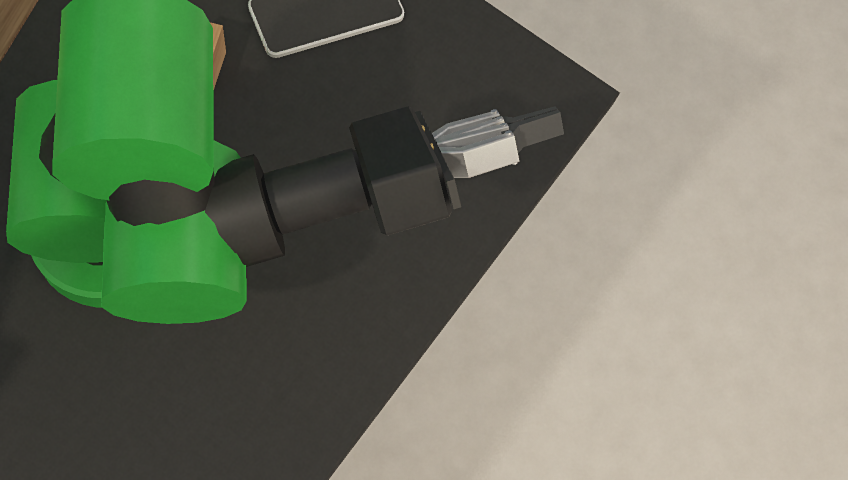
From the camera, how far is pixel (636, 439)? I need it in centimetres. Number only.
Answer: 181.5
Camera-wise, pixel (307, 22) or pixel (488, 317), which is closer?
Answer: pixel (307, 22)
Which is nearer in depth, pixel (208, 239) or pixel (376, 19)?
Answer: pixel (208, 239)
